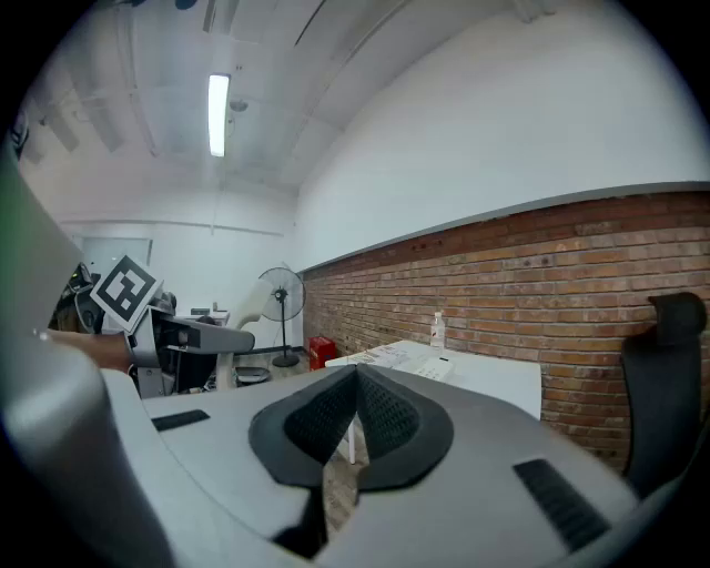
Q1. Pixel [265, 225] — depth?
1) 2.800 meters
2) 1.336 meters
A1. 1

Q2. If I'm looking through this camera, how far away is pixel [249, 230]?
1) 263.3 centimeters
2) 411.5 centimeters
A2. 1

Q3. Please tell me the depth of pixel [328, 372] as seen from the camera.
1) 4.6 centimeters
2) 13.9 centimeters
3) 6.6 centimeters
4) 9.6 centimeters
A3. 4

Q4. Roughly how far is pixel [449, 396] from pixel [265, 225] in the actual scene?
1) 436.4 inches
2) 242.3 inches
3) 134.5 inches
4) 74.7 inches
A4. 3

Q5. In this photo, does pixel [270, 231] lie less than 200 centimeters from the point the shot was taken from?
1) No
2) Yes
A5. 1

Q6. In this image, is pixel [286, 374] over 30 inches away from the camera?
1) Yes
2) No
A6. 1

